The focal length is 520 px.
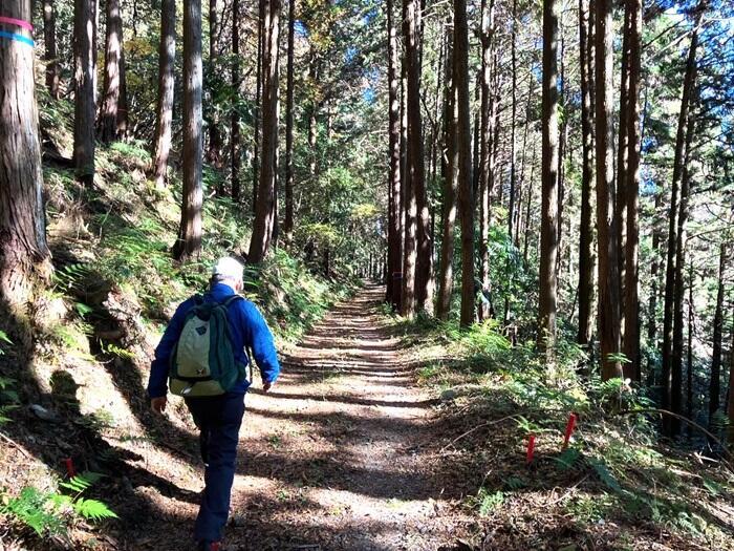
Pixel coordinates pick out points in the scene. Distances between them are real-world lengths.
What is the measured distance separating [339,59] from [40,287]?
2588 centimetres

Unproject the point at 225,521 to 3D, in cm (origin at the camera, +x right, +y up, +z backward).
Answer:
(-94, -163, -349)

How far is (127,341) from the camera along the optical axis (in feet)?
17.8

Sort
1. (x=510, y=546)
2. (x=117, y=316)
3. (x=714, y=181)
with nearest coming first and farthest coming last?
(x=510, y=546) < (x=117, y=316) < (x=714, y=181)

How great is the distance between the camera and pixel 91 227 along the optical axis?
7.82m

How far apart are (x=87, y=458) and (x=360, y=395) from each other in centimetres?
455

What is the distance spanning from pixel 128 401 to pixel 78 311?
975 millimetres

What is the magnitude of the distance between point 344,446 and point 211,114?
15305 millimetres

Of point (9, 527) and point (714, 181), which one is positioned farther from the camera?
point (714, 181)

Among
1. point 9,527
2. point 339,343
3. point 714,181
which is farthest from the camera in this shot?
point 714,181

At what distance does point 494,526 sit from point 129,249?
5.55m

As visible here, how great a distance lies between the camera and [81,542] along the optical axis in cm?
307

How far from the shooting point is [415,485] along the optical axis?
477 cm

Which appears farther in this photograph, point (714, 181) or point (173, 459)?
point (714, 181)

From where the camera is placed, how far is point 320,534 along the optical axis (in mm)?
3861

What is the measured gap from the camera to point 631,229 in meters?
11.0

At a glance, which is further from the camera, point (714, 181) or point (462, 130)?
point (714, 181)

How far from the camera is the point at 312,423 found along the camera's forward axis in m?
6.54

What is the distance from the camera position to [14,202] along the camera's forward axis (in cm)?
412

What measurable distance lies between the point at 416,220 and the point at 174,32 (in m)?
8.09

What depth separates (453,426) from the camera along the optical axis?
19.9 feet

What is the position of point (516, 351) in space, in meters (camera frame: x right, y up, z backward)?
(2.77, -1.40, -9.70)

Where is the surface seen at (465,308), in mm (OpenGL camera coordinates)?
(2132, -707, -11391)
